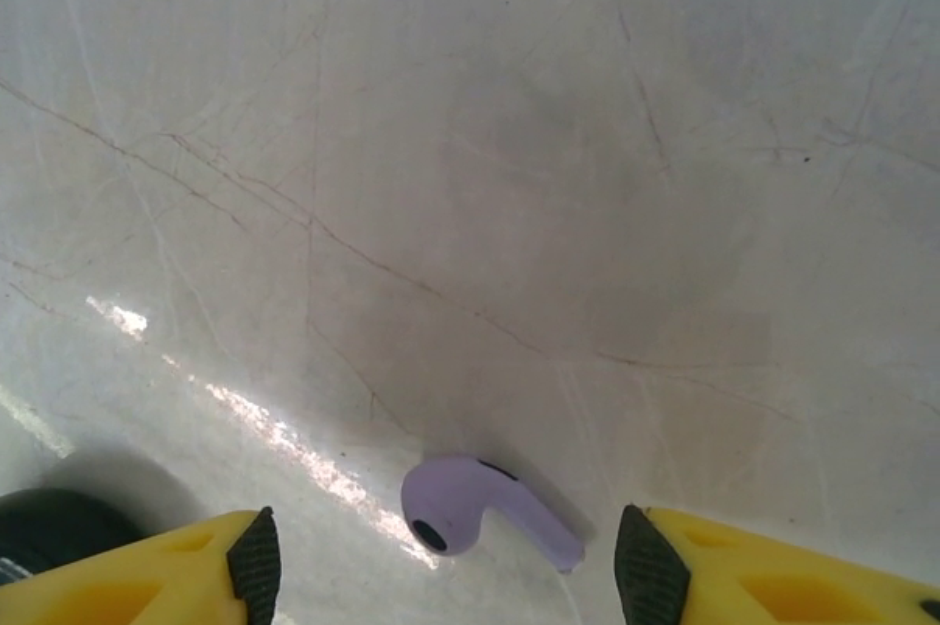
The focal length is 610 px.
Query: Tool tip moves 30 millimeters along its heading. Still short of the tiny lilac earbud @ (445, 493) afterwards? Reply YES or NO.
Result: NO
